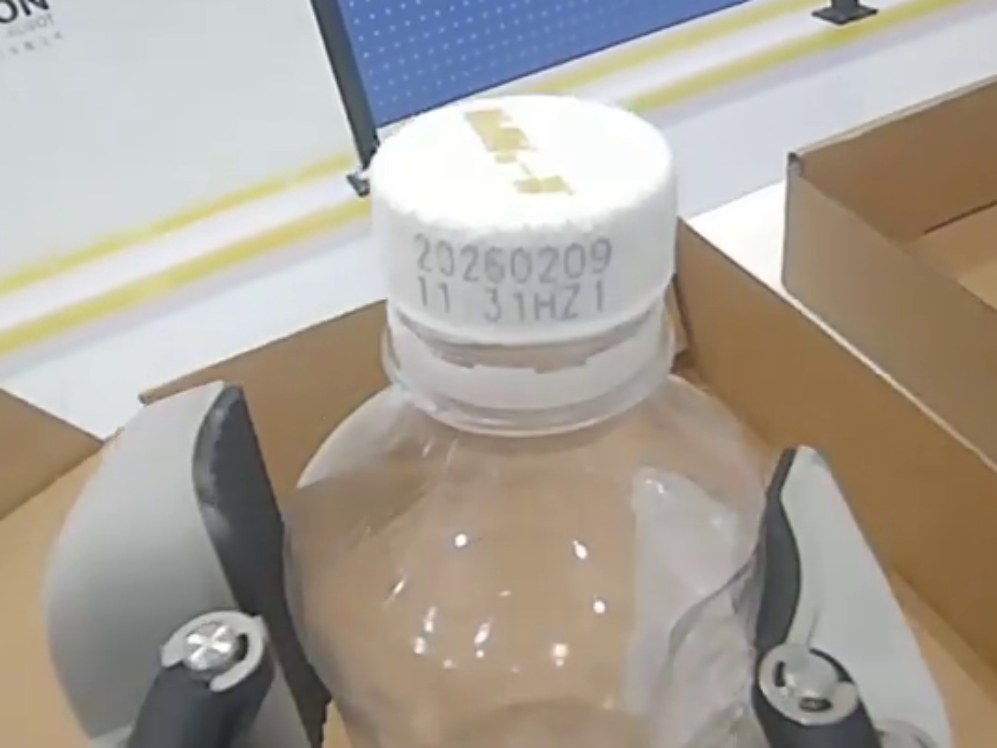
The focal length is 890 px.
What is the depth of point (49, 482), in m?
0.301
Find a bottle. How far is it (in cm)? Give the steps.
Location: (521, 551)
Opposite edges: (289, 546), (755, 567)
Span in pixels = √((755 − 289)² + (567 − 546)²) = 466 px
True span ≈ 5.9 cm
Depth = focal length × true span ÷ span in pixels = 890 × 5.9 ÷ 466 = 11.3 cm
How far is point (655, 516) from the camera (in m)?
0.107
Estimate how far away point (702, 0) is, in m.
2.395
